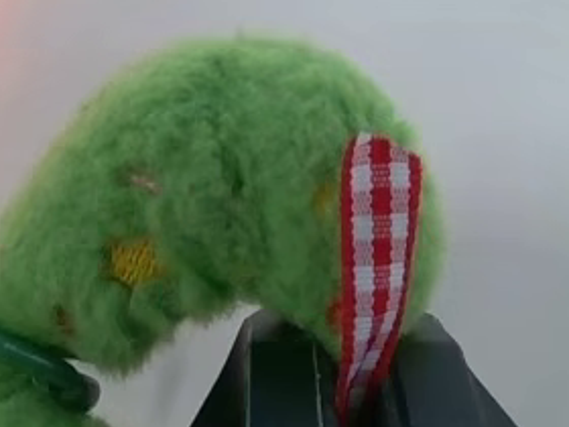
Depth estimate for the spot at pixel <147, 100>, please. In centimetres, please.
Looks like 8.1 cm.
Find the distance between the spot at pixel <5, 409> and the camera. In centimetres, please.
Approximately 8.3 cm.
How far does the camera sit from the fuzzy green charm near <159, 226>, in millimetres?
The camera is 81 mm from the fuzzy green charm near <159, 226>.
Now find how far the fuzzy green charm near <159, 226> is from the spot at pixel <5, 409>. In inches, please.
They're about 1.0 in apart.
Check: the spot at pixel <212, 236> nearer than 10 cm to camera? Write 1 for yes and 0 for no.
1
